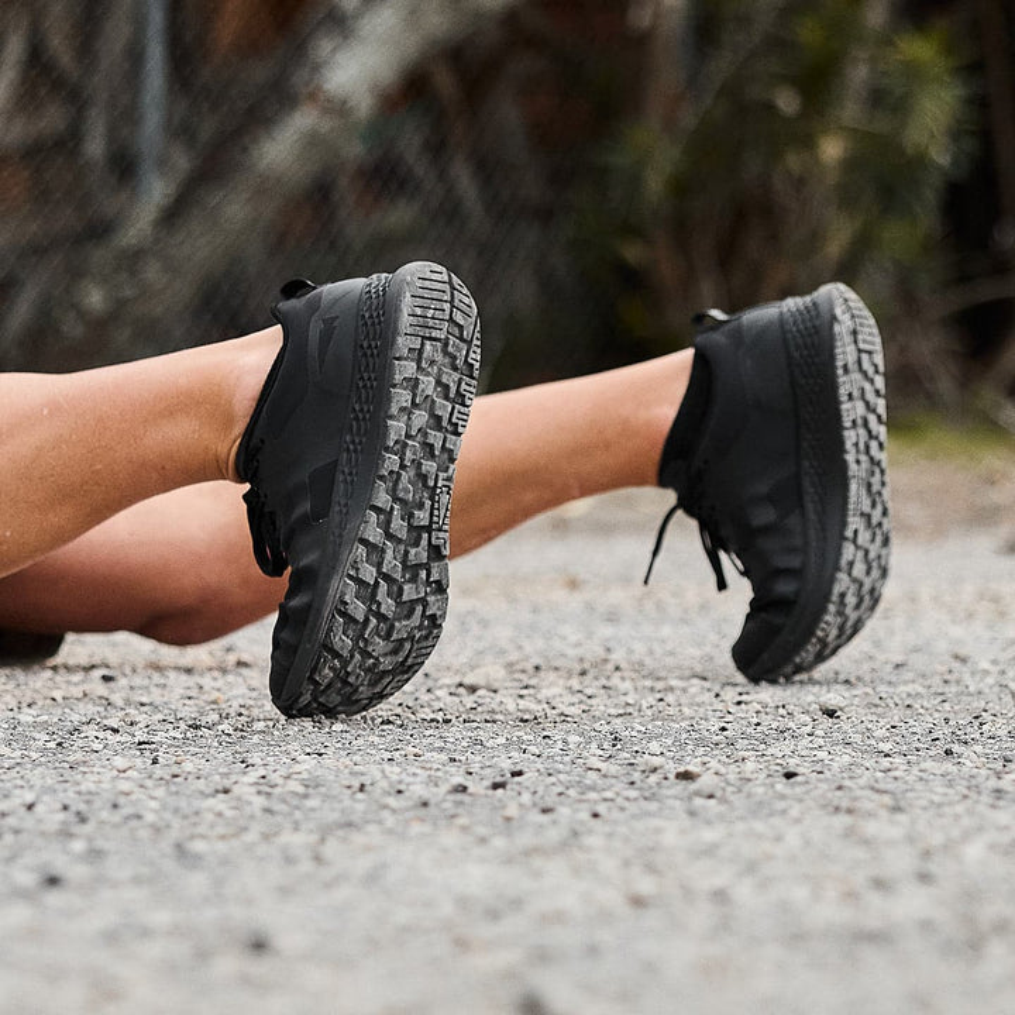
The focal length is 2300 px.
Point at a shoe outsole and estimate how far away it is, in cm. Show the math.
Location: (398, 495)
Endpoints: (355, 711), (440, 267)
Size in pixels = sqrt((440 - 355)**2 + (711 - 267)**2) = 452 px
Physical size ~ 26.5 cm
Depth = focal length * physical size / size in pixels = 2300 * 26.5 / 452 = 134.8 cm
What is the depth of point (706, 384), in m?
1.622
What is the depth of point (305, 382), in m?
1.375
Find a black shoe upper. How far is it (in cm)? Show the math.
Location: (299, 446)
Endpoints: (274, 683), (319, 288)
Size in pixels = sqrt((319 - 274)**2 + (683 - 288)**2) = 398 px
Physical size ~ 23.7 cm
Depth = focal length * physical size / size in pixels = 2300 * 23.7 / 398 = 137.0 cm
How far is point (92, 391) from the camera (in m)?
1.409
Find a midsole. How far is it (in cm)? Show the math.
Location: (361, 467)
Endpoints: (285, 704), (386, 277)
Size in pixels = sqrt((386 - 285)**2 + (704 - 277)**2) = 439 px
Physical size ~ 25.6 cm
Depth = focal length * physical size / size in pixels = 2300 * 25.6 / 439 = 134.1 cm
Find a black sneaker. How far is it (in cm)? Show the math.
Location: (360, 480)
Endpoints: (330, 712), (385, 277)
Size in pixels = sqrt((385 - 330)**2 + (712 - 277)**2) = 438 px
Physical size ~ 25.9 cm
Depth = focal length * physical size / size in pixels = 2300 * 25.9 / 438 = 136.0 cm
